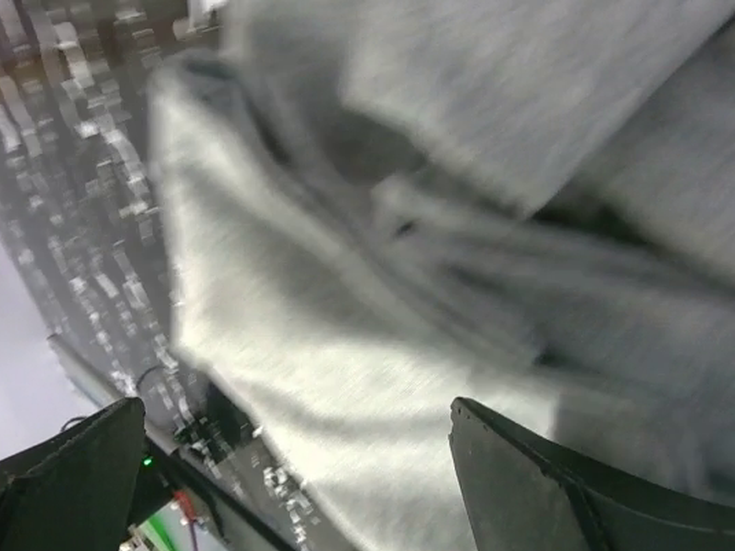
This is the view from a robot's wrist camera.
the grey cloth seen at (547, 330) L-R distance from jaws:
Right by 0.062 m
